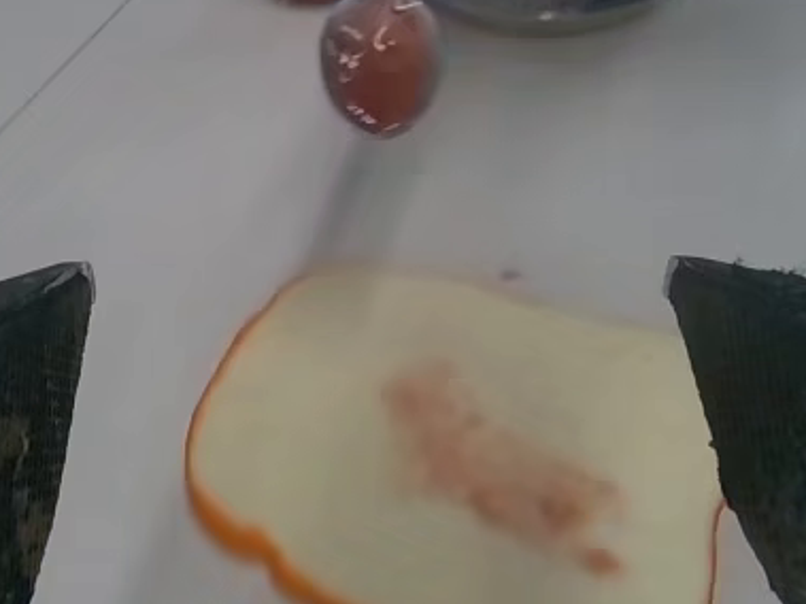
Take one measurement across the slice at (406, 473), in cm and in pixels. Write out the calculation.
Actual span ≈ 13.4 cm
Edges: (195, 419), (714, 553)
Span in pixels = √((714 - 195)² + (553 - 419)²) = 536 px
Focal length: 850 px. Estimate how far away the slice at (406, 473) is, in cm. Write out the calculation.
Distance = focal length × actual span / span in pixels = 850 × 13.4 / 536 = 21.2 cm
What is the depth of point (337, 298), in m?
0.261
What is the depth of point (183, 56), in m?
0.387
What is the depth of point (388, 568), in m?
0.202
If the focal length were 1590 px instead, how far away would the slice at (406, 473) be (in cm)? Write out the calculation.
Distance = focal length × actual span / span in pixels = 1590 × 13.4 / 536 = 39.8 cm
